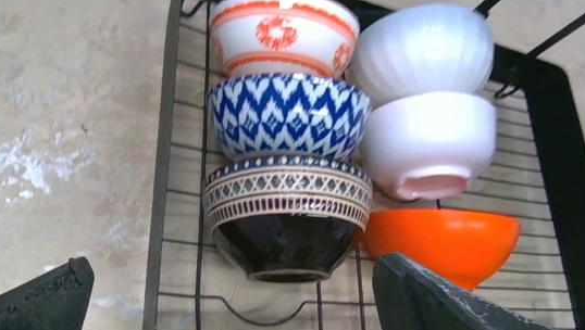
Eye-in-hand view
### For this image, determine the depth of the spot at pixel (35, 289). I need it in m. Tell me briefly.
Around 0.108 metres.

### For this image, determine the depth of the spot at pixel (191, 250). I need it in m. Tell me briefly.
Around 0.335 metres.

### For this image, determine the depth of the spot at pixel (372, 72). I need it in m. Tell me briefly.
Around 0.355 metres.

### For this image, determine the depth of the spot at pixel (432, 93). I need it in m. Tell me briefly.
Around 0.341 metres.

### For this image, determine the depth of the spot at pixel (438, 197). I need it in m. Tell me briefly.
Around 0.369 metres.

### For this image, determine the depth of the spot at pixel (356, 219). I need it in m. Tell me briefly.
Around 0.283 metres.

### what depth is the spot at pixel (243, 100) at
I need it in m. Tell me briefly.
0.285 metres or so.

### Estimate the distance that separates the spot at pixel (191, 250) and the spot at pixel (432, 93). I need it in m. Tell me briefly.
roughly 0.206 metres

